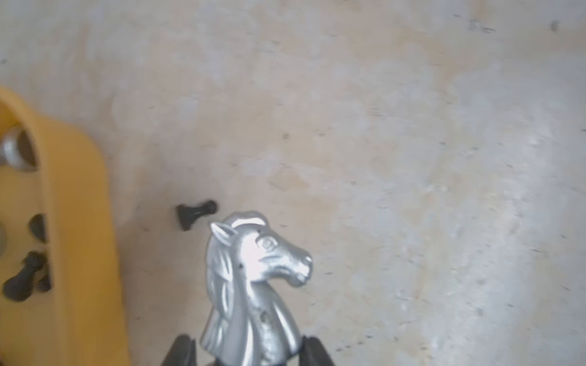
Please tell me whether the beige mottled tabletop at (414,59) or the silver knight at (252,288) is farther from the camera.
The beige mottled tabletop.
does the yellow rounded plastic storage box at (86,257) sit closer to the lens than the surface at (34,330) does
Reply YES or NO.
YES.
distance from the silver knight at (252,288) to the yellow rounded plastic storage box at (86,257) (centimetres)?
12.5 cm.
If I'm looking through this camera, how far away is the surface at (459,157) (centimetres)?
18.8 cm.
